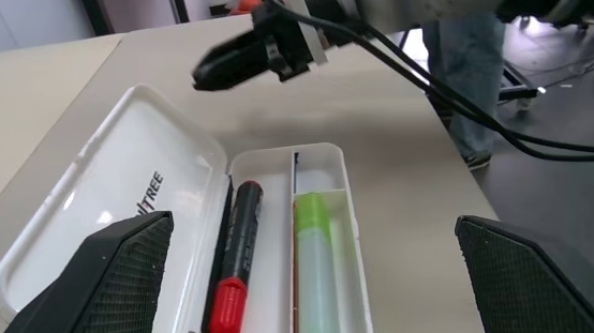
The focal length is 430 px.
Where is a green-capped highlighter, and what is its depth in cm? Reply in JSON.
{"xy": [317, 287], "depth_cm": 21.5}
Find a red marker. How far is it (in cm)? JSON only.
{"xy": [237, 265], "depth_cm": 23.4}
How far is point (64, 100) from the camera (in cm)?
53.0
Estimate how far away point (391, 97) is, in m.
0.40
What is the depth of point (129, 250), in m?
0.08
